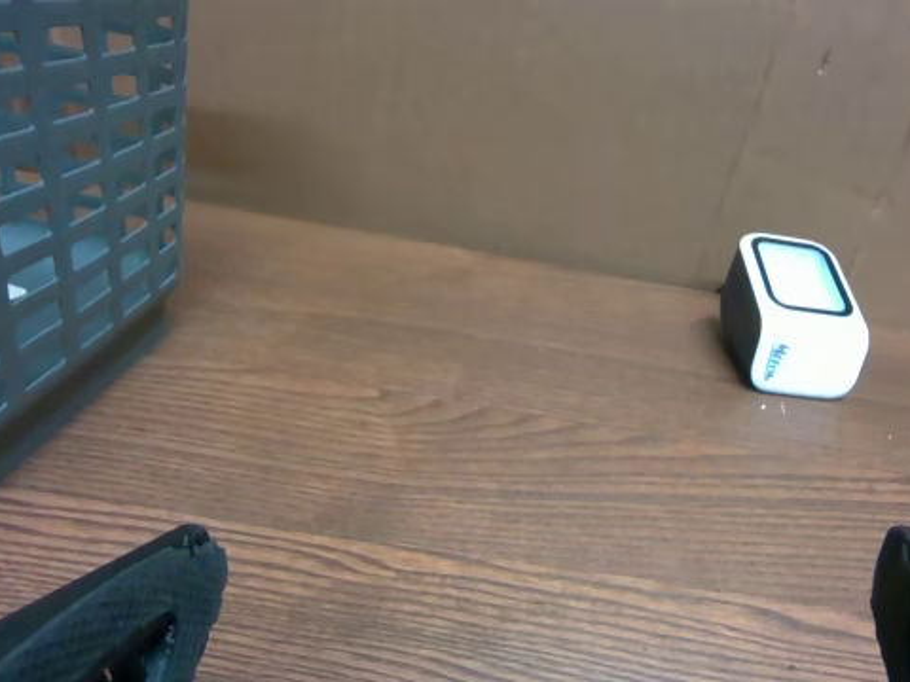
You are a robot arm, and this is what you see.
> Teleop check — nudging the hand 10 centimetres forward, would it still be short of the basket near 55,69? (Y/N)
Y
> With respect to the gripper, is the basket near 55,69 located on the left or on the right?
left
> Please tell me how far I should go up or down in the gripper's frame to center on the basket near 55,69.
6.3 centimetres up
